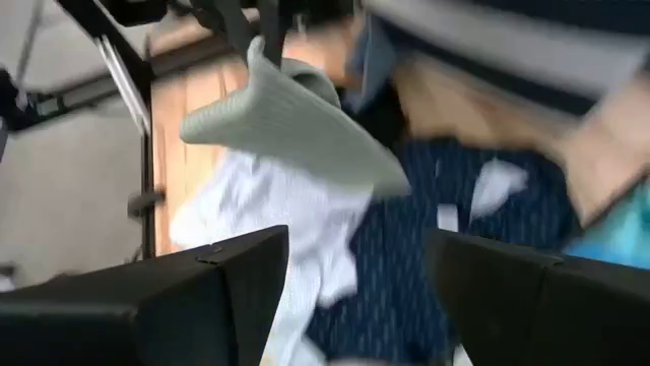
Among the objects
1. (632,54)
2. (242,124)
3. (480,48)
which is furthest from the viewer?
(480,48)

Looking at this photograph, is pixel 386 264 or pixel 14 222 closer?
pixel 386 264

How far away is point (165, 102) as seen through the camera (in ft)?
1.982

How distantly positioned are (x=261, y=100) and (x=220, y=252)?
0.444ft

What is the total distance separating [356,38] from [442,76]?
0.571 feet

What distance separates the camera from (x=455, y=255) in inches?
3.59

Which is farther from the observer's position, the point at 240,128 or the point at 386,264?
the point at 386,264

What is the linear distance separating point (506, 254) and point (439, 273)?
3.1 cm

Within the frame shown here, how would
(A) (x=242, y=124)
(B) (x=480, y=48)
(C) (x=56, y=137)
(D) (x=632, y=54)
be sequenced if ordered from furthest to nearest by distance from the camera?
1. (C) (x=56, y=137)
2. (B) (x=480, y=48)
3. (D) (x=632, y=54)
4. (A) (x=242, y=124)

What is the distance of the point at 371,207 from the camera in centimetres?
35.5

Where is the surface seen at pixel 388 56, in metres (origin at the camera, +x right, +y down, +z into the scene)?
(0.094, -0.193, 0.494)

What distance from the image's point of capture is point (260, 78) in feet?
0.588

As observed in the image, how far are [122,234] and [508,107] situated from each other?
1645mm

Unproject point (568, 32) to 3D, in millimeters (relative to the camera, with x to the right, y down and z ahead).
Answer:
(223, -141, 300)

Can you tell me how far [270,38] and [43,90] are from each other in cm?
73.5

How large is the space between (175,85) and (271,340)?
0.503 metres

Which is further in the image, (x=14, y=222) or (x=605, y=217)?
(x=14, y=222)

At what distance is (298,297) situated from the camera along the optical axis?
12.83 inches

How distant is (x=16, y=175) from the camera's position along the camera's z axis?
185.1 cm

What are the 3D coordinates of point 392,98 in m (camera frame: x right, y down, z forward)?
(0.102, -0.133, 0.505)

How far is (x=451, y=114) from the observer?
1.561ft

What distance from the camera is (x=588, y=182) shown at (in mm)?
394

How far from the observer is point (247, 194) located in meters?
0.400
